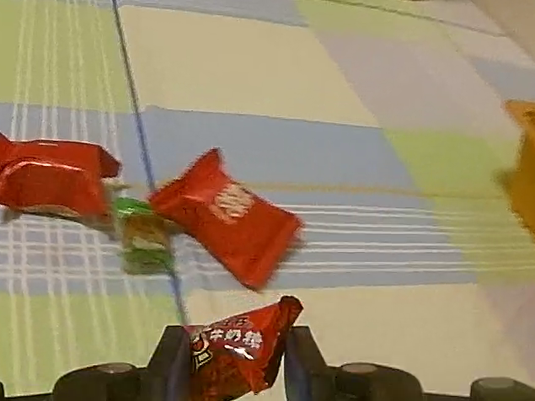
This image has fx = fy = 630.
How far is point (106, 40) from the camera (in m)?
0.446
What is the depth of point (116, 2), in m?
0.497
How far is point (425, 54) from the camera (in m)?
0.573
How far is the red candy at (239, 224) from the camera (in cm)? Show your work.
Actual size: about 6.2 cm
Endpoints: (181, 176), (280, 258)
Size in pixels = sqrt((280 - 181)^2 + (258 - 176)^2) = 129 px
Depth = focal length * actual size / size in pixels = 630 * 6.2 / 129 = 30.3 cm
